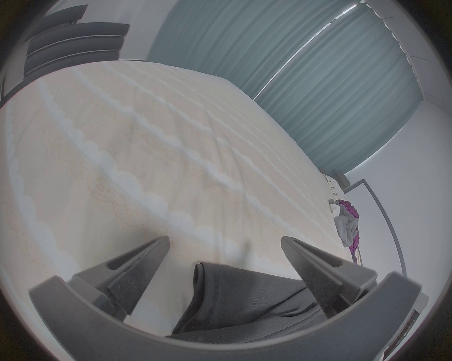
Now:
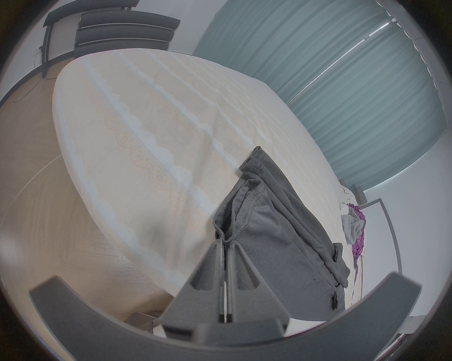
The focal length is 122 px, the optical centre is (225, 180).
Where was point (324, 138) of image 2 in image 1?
[298, 128]
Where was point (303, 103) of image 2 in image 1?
[271, 95]
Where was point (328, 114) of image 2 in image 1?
[299, 103]
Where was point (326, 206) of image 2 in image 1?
[321, 226]
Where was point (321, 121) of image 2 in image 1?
[292, 112]
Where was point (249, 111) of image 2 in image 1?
[196, 129]
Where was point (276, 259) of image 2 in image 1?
out of view
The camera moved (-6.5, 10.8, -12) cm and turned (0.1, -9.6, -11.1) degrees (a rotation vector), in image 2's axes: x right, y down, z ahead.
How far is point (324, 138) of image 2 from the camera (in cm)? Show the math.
Match in image 1: (298, 128)
Lens distortion: too large to triangulate
Depth by eye ≈ 116.7 cm
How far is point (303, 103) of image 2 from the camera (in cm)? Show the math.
Match in image 1: (271, 95)
Lens distortion: too large to triangulate
Depth by eye ≈ 109.3 cm
